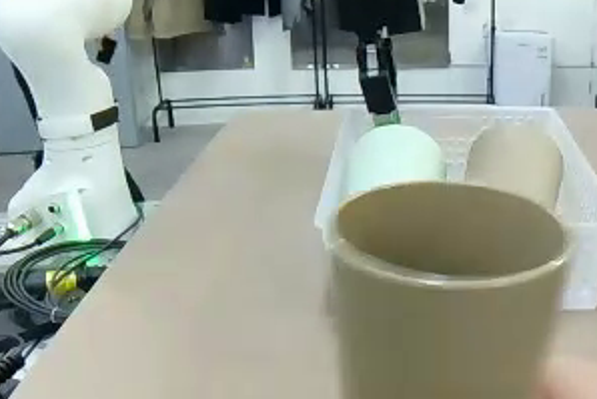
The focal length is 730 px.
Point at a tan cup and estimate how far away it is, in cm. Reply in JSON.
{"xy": [425, 363], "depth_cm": 22.4}
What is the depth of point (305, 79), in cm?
430.1
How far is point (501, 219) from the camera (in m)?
0.27
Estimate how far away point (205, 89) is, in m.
4.33
